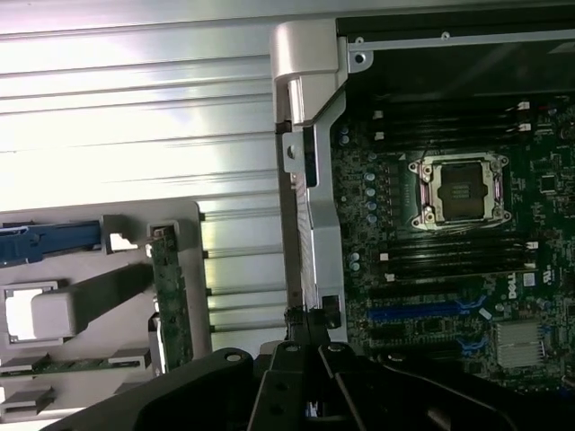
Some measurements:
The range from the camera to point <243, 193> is 0.368 m.
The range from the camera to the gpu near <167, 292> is 0.305 m.
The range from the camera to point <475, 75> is 0.289 m.
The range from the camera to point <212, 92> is 0.363 m.
